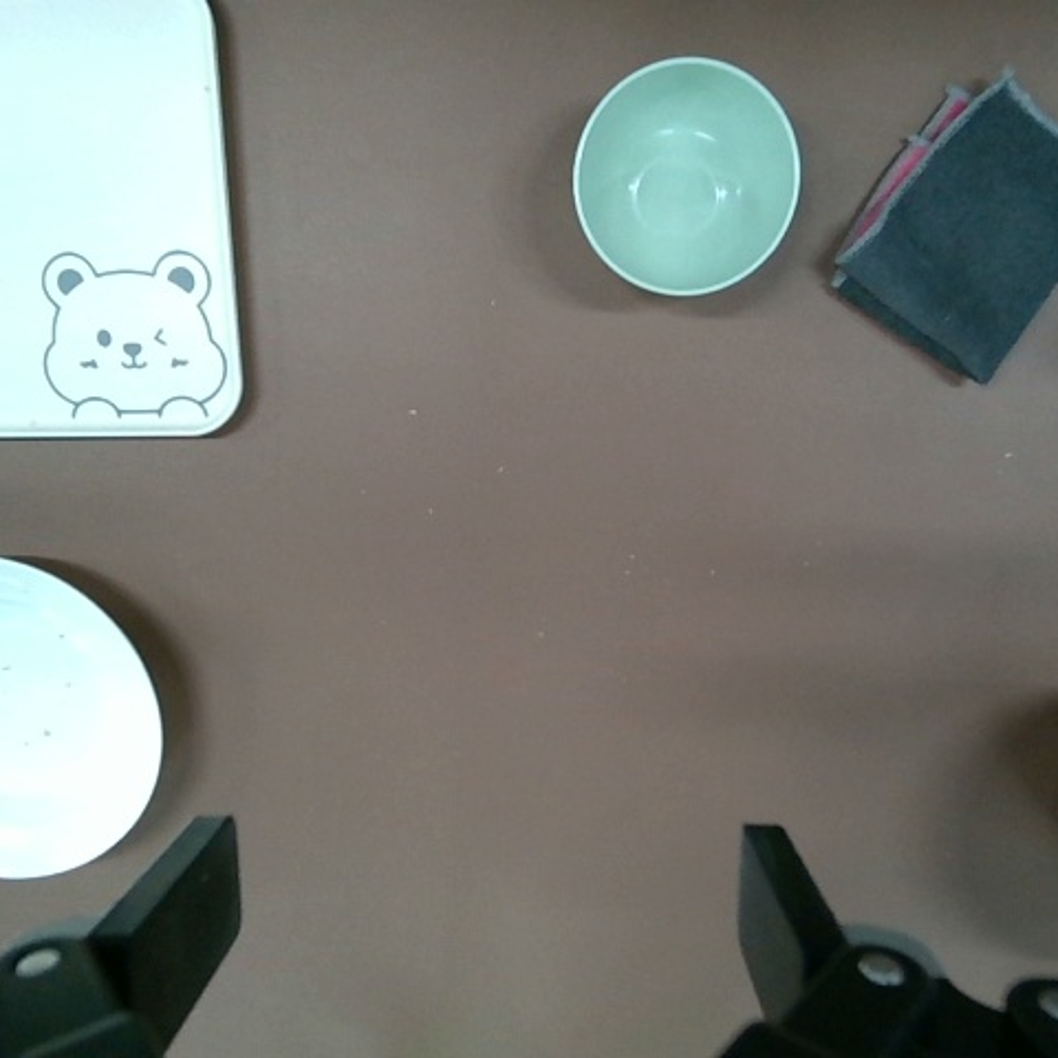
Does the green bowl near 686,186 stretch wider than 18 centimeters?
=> nope
